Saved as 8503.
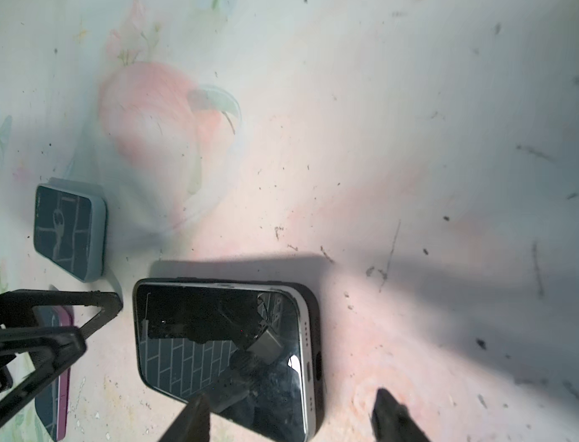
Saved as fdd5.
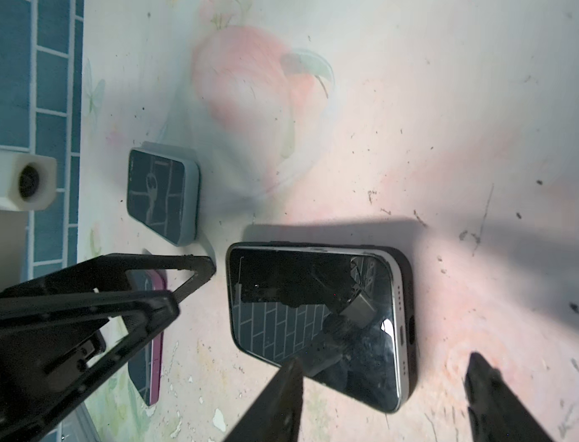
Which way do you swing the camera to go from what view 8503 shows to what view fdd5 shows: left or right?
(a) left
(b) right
(a)
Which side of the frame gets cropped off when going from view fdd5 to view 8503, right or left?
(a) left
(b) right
(a)
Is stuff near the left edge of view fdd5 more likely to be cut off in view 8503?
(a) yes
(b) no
(a)
